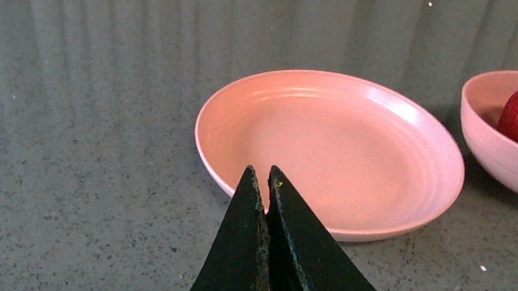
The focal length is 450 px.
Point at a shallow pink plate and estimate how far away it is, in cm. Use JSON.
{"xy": [375, 164], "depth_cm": 34.1}
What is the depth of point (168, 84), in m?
0.453
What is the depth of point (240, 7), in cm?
66.7
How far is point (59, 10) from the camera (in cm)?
64.0
